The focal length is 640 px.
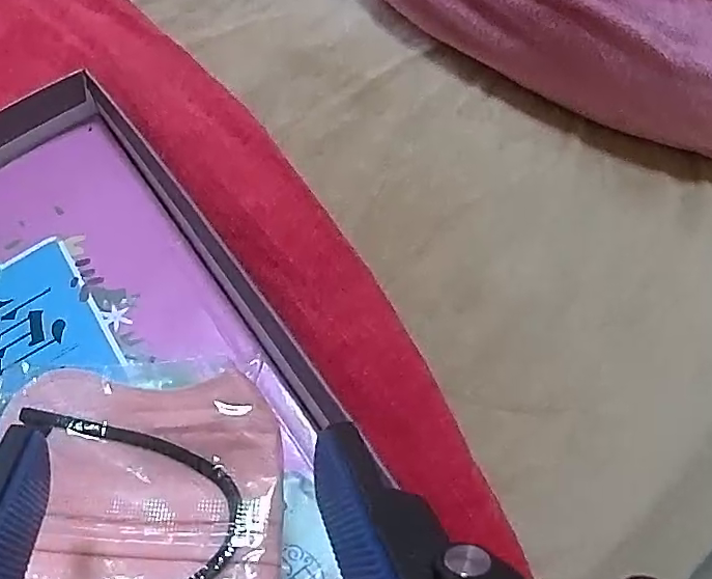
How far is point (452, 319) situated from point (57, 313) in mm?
160

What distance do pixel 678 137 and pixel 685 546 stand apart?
0.190 metres

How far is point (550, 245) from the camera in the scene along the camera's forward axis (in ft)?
0.891

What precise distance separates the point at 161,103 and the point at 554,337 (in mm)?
213

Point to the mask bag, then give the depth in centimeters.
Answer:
[152, 534], 13.5 centimeters

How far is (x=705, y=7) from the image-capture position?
26.5 centimetres

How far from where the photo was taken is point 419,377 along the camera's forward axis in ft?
0.747

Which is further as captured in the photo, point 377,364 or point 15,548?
point 377,364

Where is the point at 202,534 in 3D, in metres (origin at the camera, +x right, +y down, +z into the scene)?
(-0.033, 0.056, 0.135)

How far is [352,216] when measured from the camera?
273 mm

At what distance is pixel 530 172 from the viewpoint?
0.955 ft

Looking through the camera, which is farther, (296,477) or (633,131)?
(633,131)

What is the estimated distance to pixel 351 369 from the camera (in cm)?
22.7

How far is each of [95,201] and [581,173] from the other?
230 mm

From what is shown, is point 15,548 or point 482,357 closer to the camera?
point 15,548

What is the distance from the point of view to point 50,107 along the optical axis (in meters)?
0.275

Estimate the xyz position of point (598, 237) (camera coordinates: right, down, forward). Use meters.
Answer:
(0.112, -0.022, 0.275)

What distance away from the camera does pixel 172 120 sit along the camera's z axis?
28.8cm
